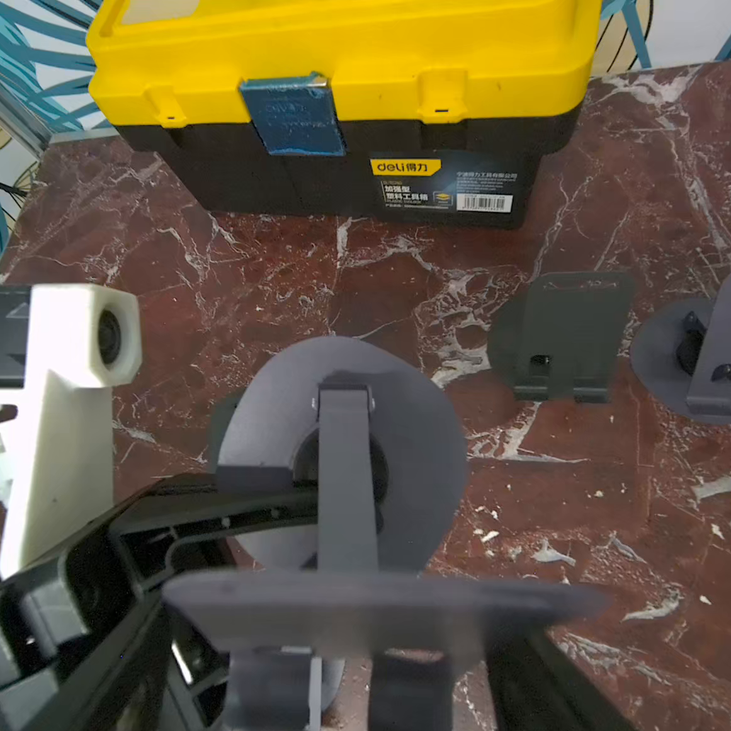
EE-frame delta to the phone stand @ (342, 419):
right 5 mm, up 17 mm, forward 49 mm
